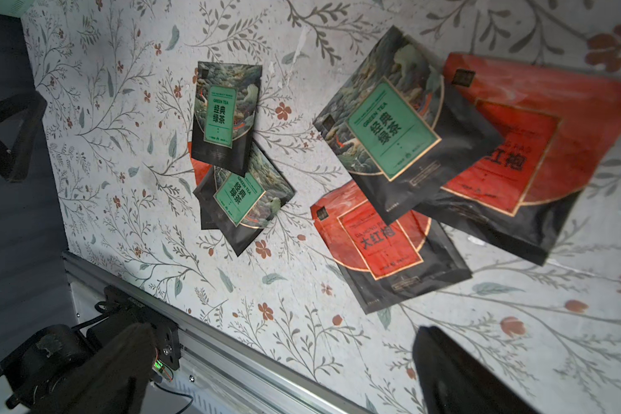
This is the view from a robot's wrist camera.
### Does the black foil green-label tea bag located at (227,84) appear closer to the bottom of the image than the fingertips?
no

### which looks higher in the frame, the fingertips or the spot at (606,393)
the fingertips

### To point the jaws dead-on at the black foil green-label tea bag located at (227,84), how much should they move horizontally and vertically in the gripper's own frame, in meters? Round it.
left: 0.06 meters, then up: 0.05 meters

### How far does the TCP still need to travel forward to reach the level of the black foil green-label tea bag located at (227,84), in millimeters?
202 millimeters

